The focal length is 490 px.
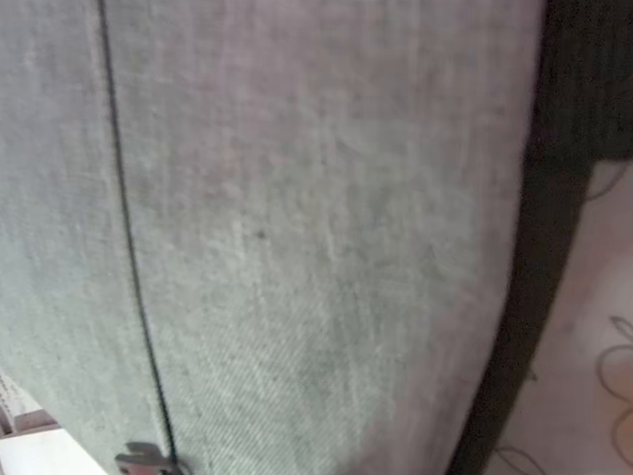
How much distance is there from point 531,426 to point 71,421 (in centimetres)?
13.4

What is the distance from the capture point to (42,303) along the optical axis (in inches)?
5.57

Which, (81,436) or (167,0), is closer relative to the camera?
(167,0)

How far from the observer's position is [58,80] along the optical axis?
0.097 metres

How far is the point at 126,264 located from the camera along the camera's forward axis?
10.0 cm

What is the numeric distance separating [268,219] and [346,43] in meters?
0.026

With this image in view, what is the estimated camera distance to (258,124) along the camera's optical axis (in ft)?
0.222

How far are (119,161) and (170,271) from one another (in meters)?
0.020

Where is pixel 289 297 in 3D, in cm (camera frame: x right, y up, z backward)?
(-0.4, -0.9, -7.6)

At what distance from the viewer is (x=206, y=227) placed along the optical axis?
8.1 cm

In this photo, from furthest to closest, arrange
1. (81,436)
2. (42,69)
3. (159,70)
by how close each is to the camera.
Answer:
1. (81,436)
2. (42,69)
3. (159,70)

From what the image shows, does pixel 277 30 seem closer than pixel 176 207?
Yes

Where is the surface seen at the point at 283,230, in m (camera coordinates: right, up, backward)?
(-0.004, 0.001, -0.071)

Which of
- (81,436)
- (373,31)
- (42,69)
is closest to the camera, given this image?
(373,31)

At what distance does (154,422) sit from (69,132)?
0.202 feet

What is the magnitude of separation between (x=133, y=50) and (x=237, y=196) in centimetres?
2.7

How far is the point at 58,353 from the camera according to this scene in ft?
0.477

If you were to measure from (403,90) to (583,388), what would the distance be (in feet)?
0.178

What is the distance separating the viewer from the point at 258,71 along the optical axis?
65 millimetres

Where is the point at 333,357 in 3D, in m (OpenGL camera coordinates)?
(0.003, -0.018, -0.076)

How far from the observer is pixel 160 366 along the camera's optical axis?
105 millimetres

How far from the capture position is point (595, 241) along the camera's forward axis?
0.226 ft

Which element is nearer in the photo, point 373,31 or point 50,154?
point 373,31
